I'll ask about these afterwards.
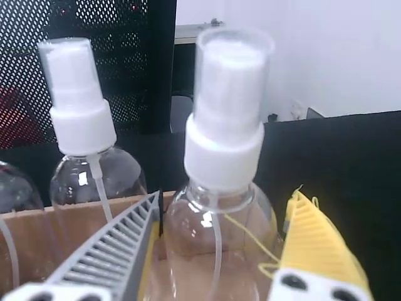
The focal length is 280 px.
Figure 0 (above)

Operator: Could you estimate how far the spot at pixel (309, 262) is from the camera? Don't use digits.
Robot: nine centimetres
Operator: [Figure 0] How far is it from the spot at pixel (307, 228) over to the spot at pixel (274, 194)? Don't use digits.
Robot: nineteen centimetres
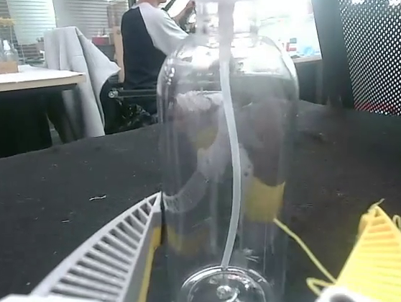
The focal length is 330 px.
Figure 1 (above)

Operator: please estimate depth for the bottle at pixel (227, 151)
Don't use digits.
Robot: nine centimetres
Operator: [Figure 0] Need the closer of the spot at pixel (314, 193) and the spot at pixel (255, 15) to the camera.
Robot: the spot at pixel (314, 193)
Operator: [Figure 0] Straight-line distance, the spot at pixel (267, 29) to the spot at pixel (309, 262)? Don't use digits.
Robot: one hundred sixty-nine centimetres
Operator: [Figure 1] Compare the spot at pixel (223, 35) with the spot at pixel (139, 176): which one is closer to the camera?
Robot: the spot at pixel (223, 35)
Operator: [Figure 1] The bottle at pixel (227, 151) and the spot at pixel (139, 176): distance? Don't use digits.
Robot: eighteen centimetres
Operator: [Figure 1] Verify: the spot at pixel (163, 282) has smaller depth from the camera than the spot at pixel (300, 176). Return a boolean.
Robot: true
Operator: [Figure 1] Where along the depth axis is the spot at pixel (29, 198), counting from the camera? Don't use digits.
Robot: twenty-four centimetres
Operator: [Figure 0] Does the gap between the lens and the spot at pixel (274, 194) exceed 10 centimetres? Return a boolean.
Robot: true
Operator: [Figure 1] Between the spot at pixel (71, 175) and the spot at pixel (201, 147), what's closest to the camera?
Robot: the spot at pixel (201, 147)
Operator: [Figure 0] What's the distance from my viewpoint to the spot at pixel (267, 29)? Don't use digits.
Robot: one hundred fifty-nine centimetres
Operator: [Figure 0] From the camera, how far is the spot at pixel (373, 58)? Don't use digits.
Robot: one hundred two centimetres
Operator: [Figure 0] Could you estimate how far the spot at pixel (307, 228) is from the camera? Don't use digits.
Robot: ten centimetres
